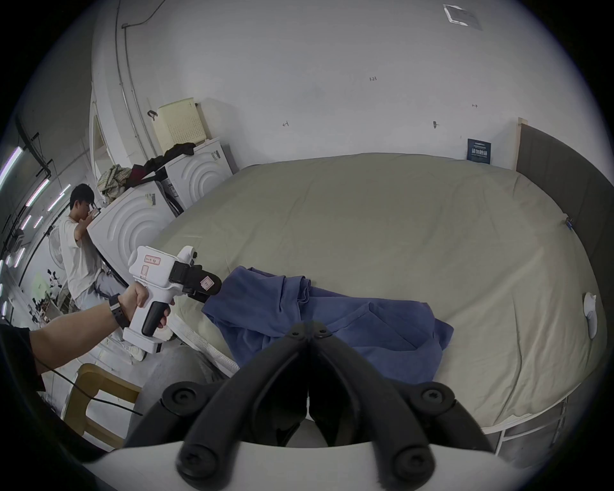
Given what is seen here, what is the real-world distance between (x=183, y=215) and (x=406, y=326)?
1156 millimetres

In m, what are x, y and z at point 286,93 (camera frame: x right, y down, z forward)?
(-0.138, -1.028, 0.944)

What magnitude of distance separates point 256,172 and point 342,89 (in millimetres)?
778

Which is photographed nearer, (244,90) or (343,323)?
(343,323)

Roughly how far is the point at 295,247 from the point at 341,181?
396 mm

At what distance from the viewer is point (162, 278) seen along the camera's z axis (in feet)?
0.825

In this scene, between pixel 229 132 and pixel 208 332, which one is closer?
pixel 208 332

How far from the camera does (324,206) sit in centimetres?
57.4

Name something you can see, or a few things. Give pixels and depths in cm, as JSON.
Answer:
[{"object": "blue shirt", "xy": [319, 316], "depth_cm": 28.5}, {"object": "bed", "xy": [398, 232], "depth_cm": 40.9}]

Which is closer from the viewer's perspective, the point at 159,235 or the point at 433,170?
the point at 433,170

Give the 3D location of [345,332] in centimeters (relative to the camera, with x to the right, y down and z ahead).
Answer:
(5.5, 12.6, 24.1)

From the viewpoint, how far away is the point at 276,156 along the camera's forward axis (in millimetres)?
1324

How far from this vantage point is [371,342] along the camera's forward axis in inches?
8.78

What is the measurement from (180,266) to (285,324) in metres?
0.207

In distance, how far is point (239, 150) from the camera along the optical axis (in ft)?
4.628

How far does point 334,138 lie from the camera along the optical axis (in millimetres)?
1057

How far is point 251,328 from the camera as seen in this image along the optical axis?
0.276m

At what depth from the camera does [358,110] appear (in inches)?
34.18
